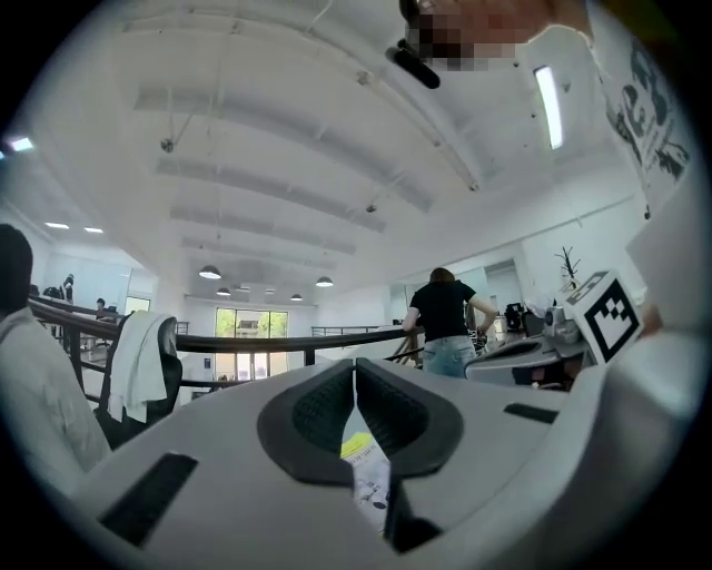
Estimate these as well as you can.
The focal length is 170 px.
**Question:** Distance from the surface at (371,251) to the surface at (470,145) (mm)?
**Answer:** Approximately 3714 mm.

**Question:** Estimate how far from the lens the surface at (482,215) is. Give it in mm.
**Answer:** Approximately 2775 mm.

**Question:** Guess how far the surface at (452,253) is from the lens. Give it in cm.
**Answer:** Approximately 329.6 cm.

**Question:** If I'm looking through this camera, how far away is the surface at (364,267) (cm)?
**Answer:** Approximately 529.3 cm.

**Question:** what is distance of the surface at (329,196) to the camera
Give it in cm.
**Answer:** Approximately 336.1 cm.

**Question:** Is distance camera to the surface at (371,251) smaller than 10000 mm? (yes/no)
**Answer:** Yes.

